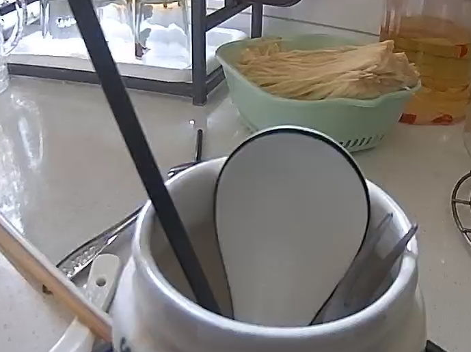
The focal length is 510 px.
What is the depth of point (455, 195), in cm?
34.8
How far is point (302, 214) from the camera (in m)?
0.12
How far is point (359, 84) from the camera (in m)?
0.32
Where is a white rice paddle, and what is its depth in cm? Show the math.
Location: (291, 224)
Endpoints: (215, 227), (368, 227)
Span in pixels = 368 - 215 = 153 px
Real span ≈ 3.7 cm
Depth = focal length * real span / span in pixels = 510 * 3.7 / 153 = 12.3 cm
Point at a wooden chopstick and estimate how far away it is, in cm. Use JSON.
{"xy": [24, 252], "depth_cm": 27.8}
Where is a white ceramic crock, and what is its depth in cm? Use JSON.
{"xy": [267, 347], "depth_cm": 8.4}
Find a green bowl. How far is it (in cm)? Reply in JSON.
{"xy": [318, 108], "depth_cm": 32.3}
